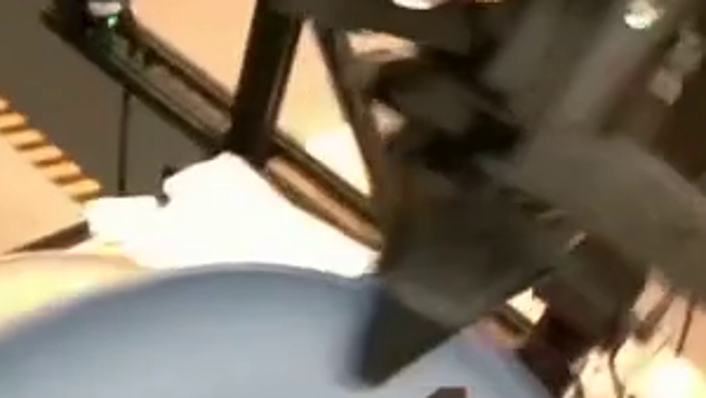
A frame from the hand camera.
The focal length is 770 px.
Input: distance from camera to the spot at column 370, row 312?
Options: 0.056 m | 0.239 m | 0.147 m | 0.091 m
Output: 0.239 m
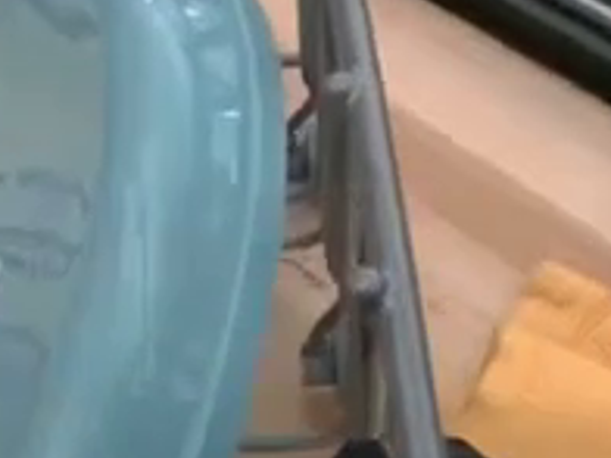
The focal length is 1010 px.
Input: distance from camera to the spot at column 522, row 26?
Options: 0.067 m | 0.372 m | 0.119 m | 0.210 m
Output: 0.372 m
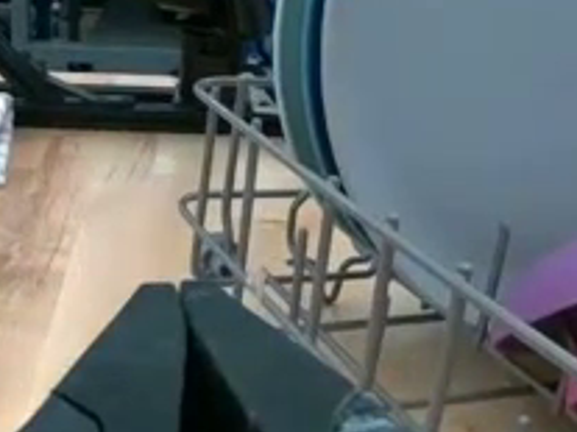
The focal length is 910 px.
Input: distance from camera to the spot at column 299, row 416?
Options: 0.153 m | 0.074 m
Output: 0.074 m
